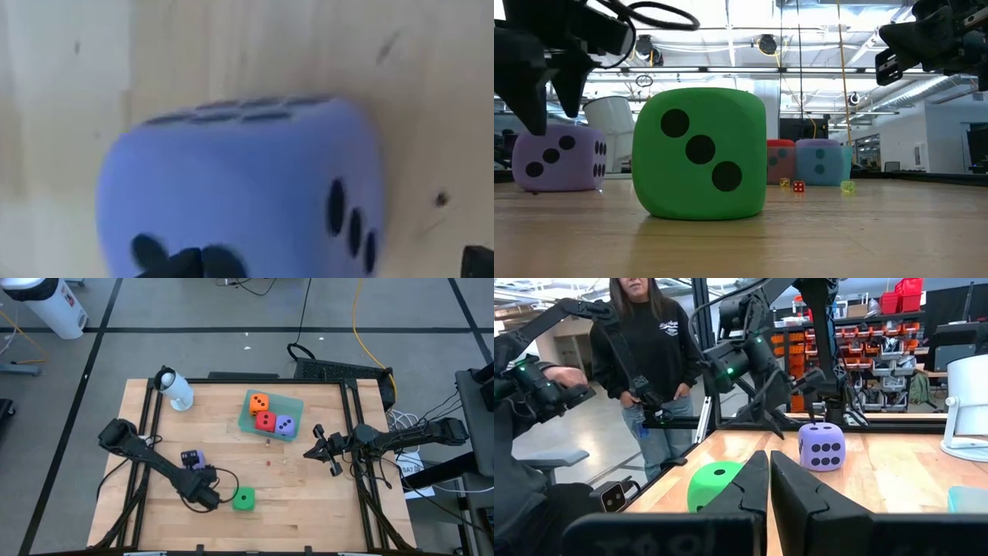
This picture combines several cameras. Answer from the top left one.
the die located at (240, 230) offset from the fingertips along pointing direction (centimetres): 1.5
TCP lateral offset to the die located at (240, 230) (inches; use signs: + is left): 1.0
